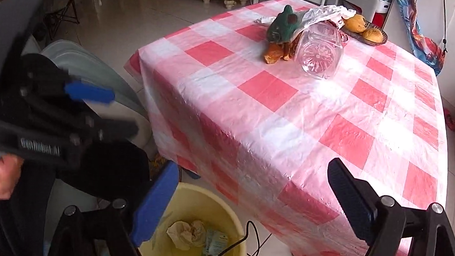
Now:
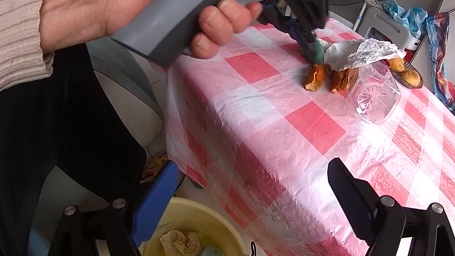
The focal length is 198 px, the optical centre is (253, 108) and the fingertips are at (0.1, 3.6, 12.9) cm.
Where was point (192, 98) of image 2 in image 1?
[163, 90]
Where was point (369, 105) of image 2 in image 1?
[316, 63]
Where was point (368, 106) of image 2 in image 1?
[315, 64]
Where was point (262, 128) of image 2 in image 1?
[218, 98]
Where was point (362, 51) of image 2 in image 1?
[307, 19]
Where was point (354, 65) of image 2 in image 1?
[298, 32]
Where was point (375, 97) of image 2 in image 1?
[319, 54]
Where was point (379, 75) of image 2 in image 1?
[319, 34]
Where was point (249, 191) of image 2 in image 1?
[221, 158]
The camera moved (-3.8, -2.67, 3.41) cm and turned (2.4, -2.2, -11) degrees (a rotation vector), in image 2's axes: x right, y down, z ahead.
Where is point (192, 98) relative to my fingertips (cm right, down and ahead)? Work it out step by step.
In image 1: (163, 90)
Lens distortion: too large to triangulate
Depth ~ 22.9 cm
Right of the camera ~ -7.4 cm
Down from the camera ~ -1.1 cm
From the fingertips = (right, down, depth) - fingertips = (-7.4, -1.1, 22.9) - (0.1, 3.6, 12.9) = (-7.5, -4.7, 10.0) cm
Between the fingers? no
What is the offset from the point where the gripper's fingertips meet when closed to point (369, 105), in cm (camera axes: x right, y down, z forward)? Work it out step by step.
In image 1: (316, 63)
Lens distortion: too large to triangulate
Depth ~ 21.7 cm
Right of the camera ~ 14.6 cm
Down from the camera ~ -0.4 cm
From the fingertips = (right, down, depth) - fingertips = (14.6, -0.4, 21.7) - (0.1, 3.6, 12.9) = (14.5, -4.0, 8.8) cm
Between the fingers? no
